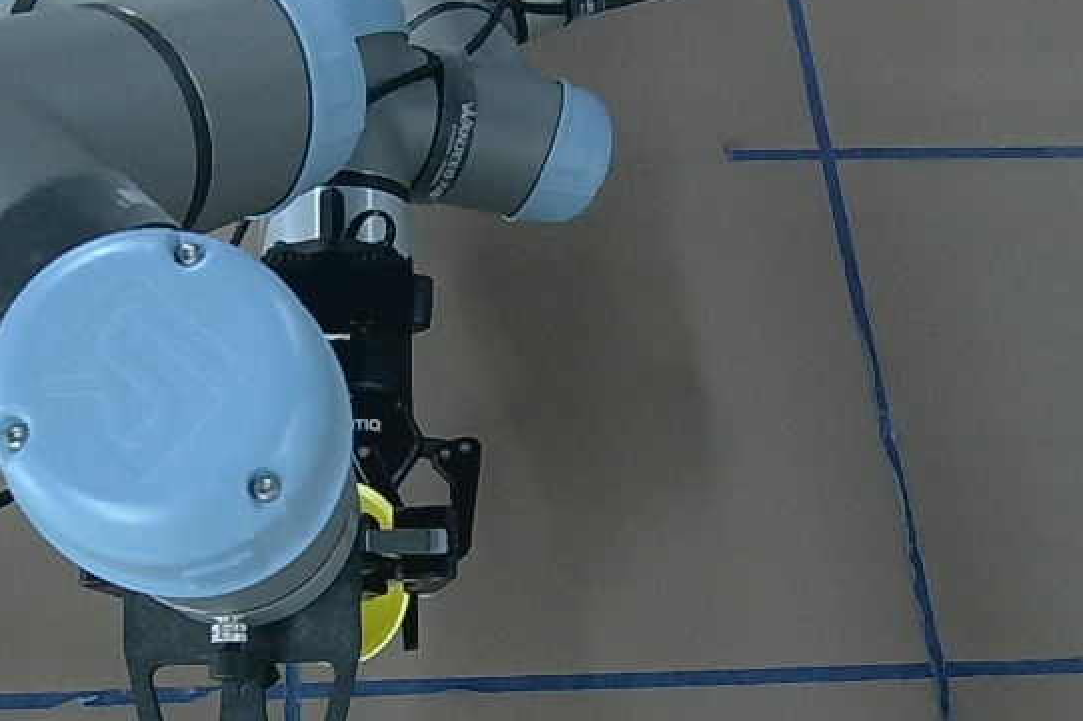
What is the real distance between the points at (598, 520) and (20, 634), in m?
0.370
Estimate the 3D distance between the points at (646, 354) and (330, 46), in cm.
52.6
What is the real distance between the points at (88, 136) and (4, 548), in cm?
53.9
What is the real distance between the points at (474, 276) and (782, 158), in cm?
25.5
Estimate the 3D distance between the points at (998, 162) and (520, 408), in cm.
42.3
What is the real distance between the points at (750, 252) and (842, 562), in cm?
23.8
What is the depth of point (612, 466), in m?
0.911
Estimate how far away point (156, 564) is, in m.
0.299
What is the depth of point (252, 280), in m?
0.293
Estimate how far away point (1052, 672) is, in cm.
85.7
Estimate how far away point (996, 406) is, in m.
0.936
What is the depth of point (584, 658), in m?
0.851
